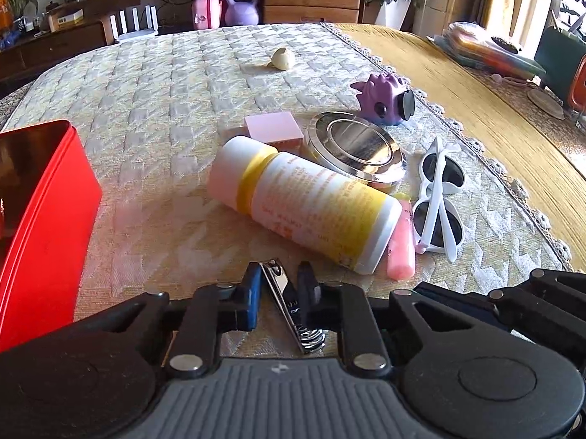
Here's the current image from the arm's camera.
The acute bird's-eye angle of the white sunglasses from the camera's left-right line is 67 deg.
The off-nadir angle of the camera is 40 deg.
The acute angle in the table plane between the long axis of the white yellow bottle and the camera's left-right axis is 31 deg.
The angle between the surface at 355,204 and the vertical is 79 deg.
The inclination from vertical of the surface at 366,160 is 79 deg.
